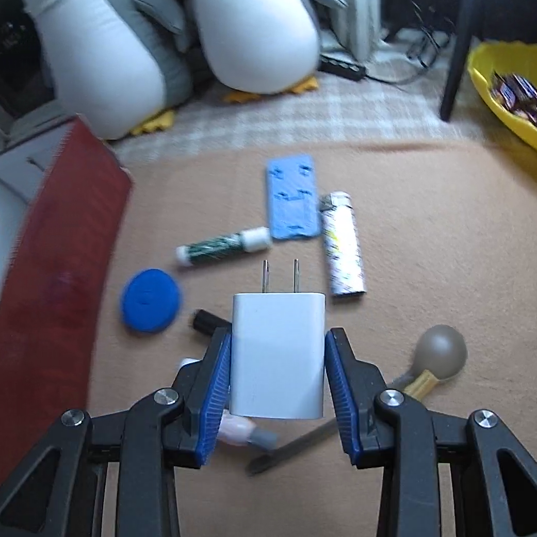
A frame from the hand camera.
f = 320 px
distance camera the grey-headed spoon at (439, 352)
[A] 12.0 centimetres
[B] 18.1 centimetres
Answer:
[B] 18.1 centimetres
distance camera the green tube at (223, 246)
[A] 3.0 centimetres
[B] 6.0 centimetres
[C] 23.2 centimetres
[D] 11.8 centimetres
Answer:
[C] 23.2 centimetres
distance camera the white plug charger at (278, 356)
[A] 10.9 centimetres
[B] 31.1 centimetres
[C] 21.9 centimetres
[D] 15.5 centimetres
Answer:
[A] 10.9 centimetres
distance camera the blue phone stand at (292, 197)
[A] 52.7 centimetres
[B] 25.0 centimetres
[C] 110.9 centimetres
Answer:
[B] 25.0 centimetres
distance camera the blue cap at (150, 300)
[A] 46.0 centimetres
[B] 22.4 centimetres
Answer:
[B] 22.4 centimetres
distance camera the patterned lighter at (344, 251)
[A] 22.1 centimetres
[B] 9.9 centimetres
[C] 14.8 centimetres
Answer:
[A] 22.1 centimetres
